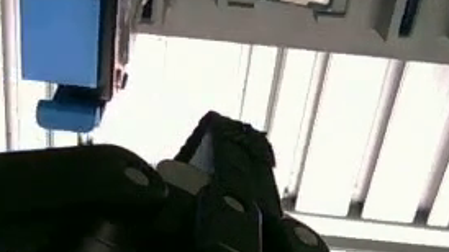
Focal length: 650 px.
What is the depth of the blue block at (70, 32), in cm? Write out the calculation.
Real span ≈ 2.0 cm
Edge pixels: (22, 31), (99, 33)
Span in the image = √((99 − 22)² + (33 − 31)²) = 77 px
Distance from the camera = focal length × real span / span in the image = 650 × 2.0 / 77 = 16.9 cm
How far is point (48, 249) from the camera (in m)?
0.102
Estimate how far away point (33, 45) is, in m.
0.170
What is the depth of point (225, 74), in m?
0.342
